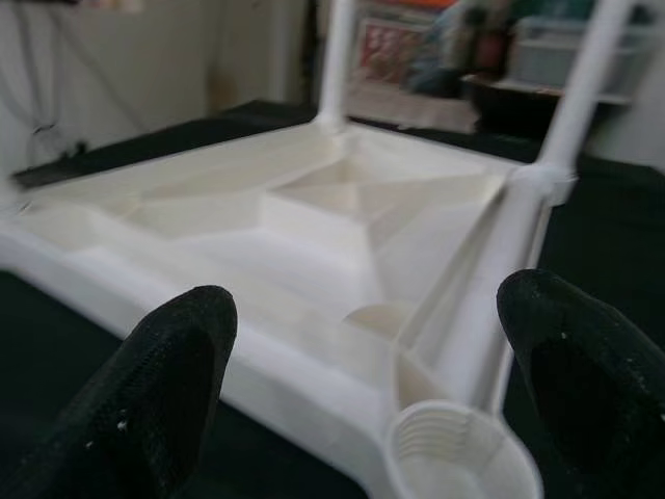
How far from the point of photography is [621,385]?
6.3 cm

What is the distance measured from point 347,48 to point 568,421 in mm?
608

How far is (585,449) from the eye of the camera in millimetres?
72

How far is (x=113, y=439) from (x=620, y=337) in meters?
0.08

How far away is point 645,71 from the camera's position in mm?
902

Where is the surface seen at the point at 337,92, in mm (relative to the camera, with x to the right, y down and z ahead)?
(6, -221, 609)

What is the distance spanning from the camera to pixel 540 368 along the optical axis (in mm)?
82

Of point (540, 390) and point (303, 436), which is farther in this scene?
point (303, 436)

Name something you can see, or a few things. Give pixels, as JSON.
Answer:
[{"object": "empty threaded socket", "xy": [456, 457]}]

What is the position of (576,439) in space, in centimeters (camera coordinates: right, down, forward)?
(4.3, 3.4, 7.4)

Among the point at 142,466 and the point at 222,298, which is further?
the point at 222,298

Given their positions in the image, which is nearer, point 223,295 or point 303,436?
point 223,295

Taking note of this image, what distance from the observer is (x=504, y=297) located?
0.315ft

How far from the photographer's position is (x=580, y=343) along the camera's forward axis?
71 mm

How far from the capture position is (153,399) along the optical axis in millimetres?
65

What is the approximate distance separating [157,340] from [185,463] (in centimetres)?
2.1

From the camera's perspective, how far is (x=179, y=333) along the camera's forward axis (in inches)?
2.85

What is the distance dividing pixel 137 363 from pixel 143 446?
1.2cm
